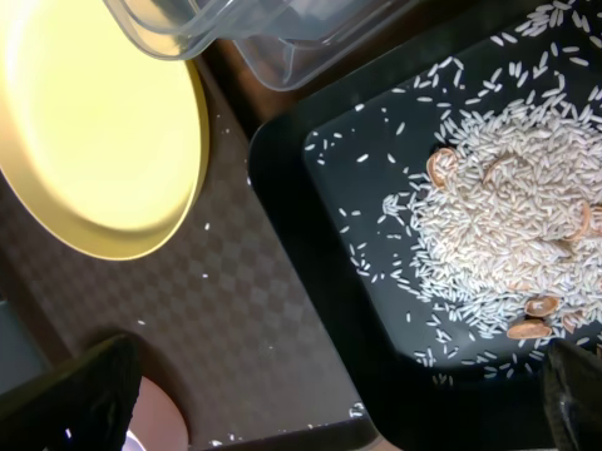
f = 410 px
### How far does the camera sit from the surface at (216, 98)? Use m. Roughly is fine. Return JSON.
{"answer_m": 0.24}

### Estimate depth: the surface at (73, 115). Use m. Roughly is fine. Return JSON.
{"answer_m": 0.29}

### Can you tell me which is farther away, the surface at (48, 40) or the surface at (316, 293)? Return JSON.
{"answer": "surface at (48, 40)"}

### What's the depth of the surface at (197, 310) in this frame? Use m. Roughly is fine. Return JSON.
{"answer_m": 0.30}

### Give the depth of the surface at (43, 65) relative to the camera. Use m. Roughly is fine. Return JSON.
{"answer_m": 0.29}

